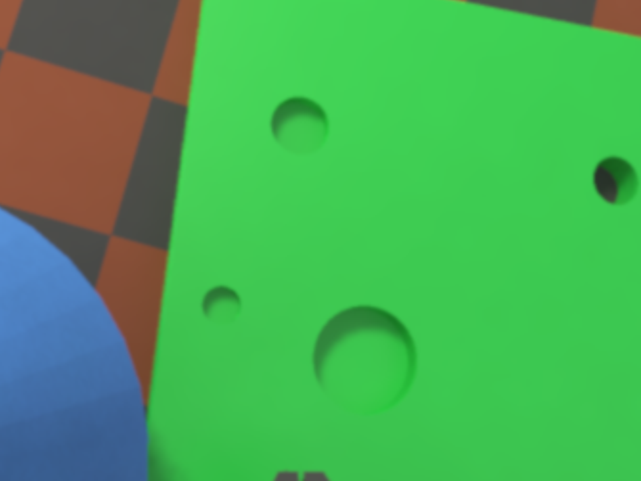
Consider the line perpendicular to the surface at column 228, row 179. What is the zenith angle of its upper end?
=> about 0 degrees
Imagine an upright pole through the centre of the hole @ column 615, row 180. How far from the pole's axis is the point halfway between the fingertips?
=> about 11.3 centimeters
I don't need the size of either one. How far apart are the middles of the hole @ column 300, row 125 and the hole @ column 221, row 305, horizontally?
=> about 4.7 centimeters
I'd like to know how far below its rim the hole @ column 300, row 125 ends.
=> about 0.4 centimeters
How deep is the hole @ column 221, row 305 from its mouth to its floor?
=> about 0.3 centimeters
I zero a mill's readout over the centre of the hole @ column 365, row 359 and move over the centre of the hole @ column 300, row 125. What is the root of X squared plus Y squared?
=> about 5.7 centimeters
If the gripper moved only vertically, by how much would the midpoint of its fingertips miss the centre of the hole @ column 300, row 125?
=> about 8.1 centimeters
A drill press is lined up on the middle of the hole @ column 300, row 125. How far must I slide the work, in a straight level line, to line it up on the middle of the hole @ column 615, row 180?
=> about 8.2 centimeters
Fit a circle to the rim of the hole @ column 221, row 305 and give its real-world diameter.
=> about 0.9 centimeters
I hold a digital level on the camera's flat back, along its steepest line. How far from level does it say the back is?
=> about 18 degrees
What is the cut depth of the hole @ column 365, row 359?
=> about 0.6 centimeters
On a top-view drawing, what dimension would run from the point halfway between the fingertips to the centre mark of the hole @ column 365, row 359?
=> about 3.4 centimeters
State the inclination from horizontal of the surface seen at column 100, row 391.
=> about 60 degrees
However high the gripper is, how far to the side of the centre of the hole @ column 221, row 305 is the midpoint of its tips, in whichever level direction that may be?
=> about 3.9 centimeters
